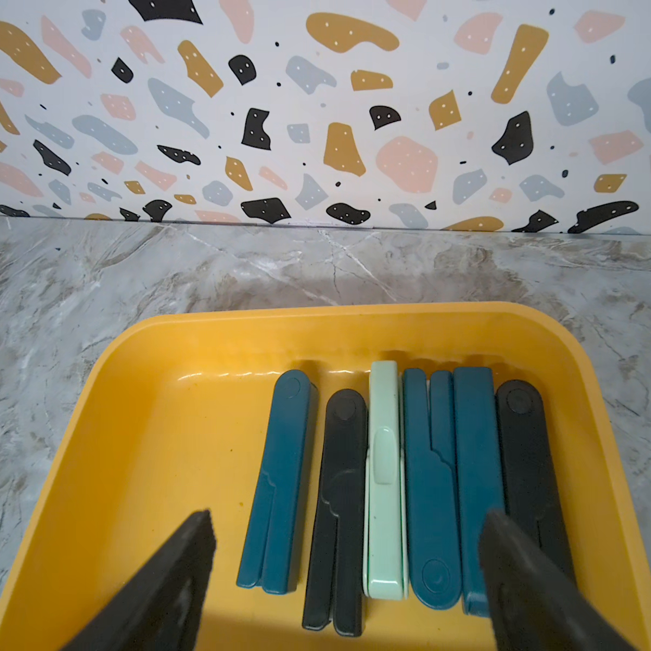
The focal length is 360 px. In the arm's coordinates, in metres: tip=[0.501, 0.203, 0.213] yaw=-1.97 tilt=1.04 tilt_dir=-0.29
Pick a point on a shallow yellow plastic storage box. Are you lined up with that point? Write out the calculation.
Shallow yellow plastic storage box: at (161, 448)
Going straight down, the gripper lands at: (395, 554)
Gap right in the image ≈ -0.197 m
Gap up in the image ≈ 0.073 m
Image right, in the arm's axes = (cos(yaw), sin(yaw)) = (cos(-1.97), sin(-1.97)) = (-0.389, -0.921)
Image up, in the arm's axes = (-sin(yaw), cos(yaw)) = (0.921, -0.389)
Move = gap right × image right + gap up × image up = -0.197 × (-0.389, -0.921) + 0.073 × (0.921, -0.389) = (0.144, 0.153) m
New position = tip + move = (0.501, 0.203) + (0.144, 0.153) = (0.645, 0.356) m
Distance to move = √(0.144² + 0.153²) = 0.210 m
Lined up (within 0.02 m)? 0.210 ≥ 0.02, so no
